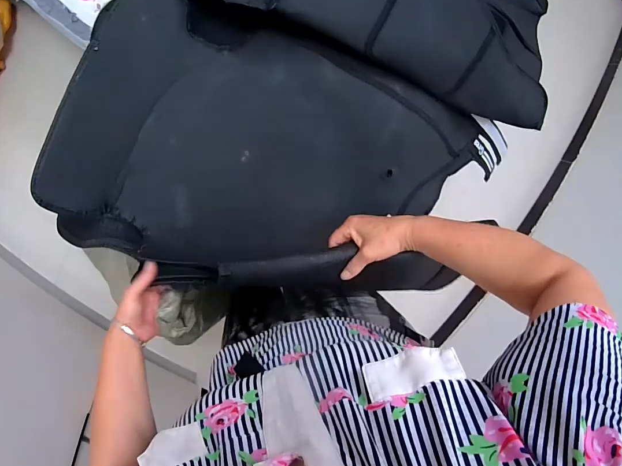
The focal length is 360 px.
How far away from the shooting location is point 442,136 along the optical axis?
2.512 feet

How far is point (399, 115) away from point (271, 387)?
59.5 cm

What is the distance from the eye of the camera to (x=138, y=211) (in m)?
0.574

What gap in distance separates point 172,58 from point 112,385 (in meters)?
0.542

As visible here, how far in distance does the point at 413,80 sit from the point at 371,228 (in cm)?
39.6

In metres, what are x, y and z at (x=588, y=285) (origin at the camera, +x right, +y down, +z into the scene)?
(0.286, 0.057, 0.280)

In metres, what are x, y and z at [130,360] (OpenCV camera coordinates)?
(-0.239, 0.174, 0.410)

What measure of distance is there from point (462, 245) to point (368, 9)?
1.508ft

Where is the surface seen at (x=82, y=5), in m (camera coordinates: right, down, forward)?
(-0.488, -0.486, 0.526)

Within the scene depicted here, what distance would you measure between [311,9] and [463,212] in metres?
1.464

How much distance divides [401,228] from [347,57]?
390 mm

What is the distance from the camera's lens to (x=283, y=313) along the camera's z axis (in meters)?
0.725

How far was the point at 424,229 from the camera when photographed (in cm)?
43.9

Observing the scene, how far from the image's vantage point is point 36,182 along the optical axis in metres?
0.430

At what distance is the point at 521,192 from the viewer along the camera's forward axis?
1.614 metres

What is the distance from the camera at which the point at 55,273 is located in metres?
1.297

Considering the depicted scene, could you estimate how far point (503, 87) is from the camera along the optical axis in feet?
2.207

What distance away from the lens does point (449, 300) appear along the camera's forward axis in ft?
6.356
